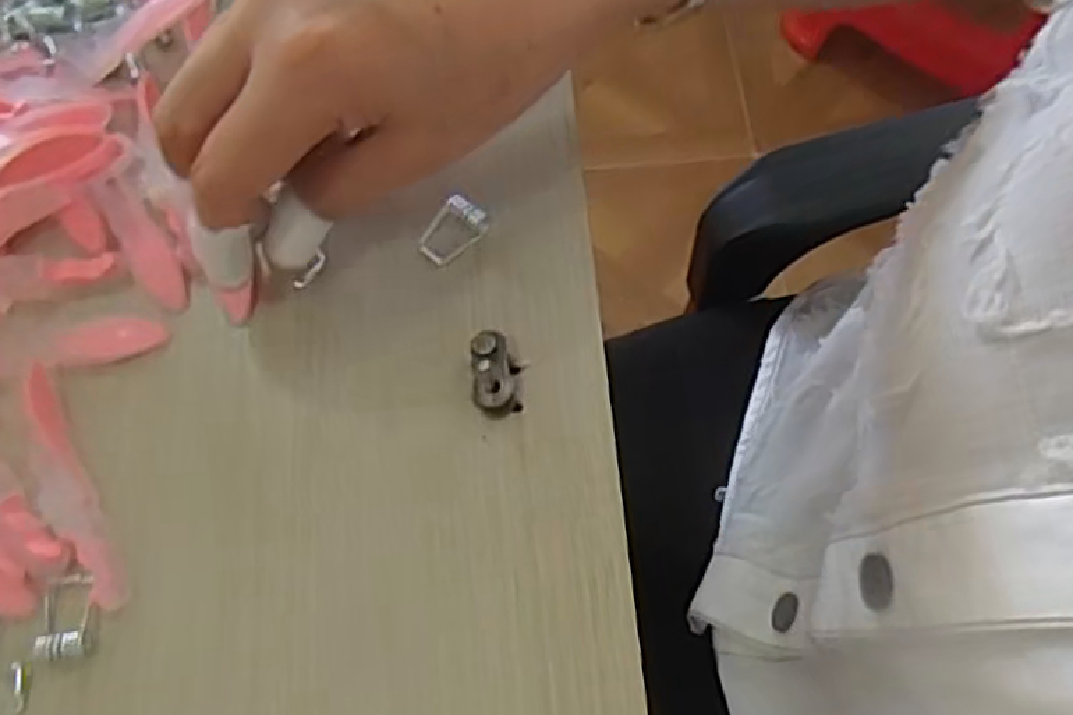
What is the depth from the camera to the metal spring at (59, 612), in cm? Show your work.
Opposite edges: (67, 575), (67, 661)
True size across the view ≈ 2.4 cm
Size in the image = 661 - 575 = 86 px
Focal length ≈ 920 px
Depth = focal length × true size / size in the image = 920 × 2.4 / 86 = 25.7 cm
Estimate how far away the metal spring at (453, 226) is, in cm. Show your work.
Opposite edges: (475, 202), (432, 264)
True size across the view ≈ 2.4 cm
Size in the image = √((475 - 432)² + (264 - 202)²) = 75 px
Depth = focal length × true size / size in the image = 920 × 2.4 / 75 = 29.4 cm
